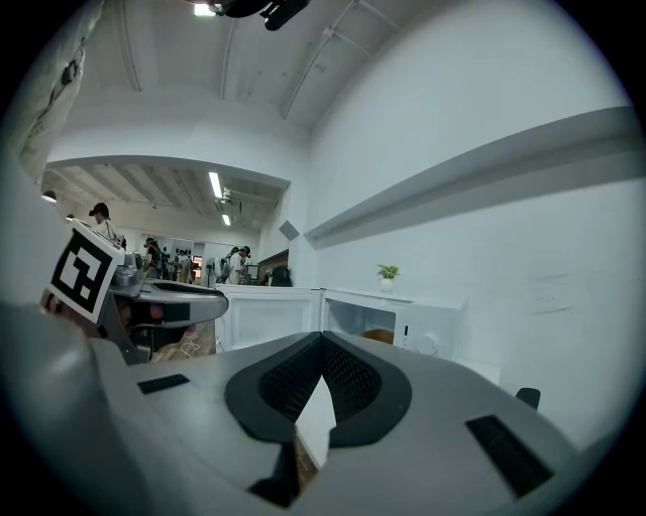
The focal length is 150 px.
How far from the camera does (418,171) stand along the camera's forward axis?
1.686ft

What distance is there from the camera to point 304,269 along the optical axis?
5.239 ft

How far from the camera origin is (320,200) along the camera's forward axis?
52.46 inches

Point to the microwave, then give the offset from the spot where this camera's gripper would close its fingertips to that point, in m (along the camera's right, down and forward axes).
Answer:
(430,314), offset (0.206, 0.055, 0.129)

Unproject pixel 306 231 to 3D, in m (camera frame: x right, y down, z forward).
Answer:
(-0.163, -0.259, 1.543)

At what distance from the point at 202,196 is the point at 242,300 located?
537.3 cm

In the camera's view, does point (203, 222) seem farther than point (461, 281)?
Yes

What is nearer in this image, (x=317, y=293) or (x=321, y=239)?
(x=317, y=293)

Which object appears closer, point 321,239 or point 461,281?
point 461,281

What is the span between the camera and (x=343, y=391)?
0.074m

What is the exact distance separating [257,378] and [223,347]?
0.471 m

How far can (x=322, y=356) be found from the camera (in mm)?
97

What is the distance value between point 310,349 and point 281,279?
5.588 feet

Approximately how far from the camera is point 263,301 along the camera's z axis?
0.461 meters

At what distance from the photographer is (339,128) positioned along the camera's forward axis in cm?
118.0

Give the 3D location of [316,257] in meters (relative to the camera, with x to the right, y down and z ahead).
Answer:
(-0.062, 0.011, 1.631)

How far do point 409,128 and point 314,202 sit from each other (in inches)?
41.15

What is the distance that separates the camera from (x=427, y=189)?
615 mm
